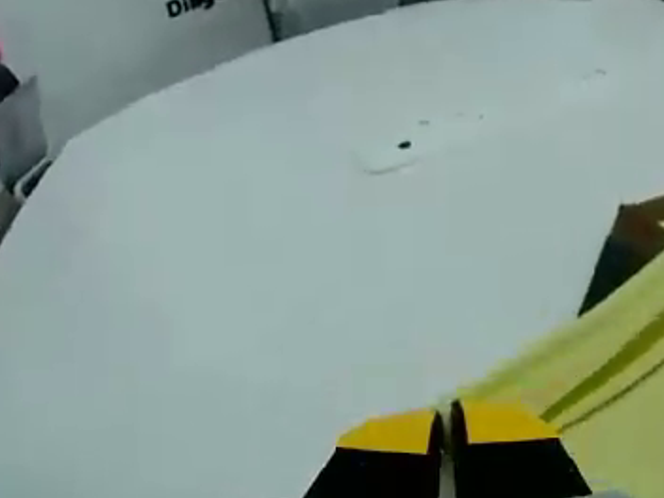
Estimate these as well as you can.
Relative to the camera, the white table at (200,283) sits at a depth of 215 millimeters.
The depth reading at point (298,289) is 190 millimeters.
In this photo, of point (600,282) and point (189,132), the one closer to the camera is point (600,282).
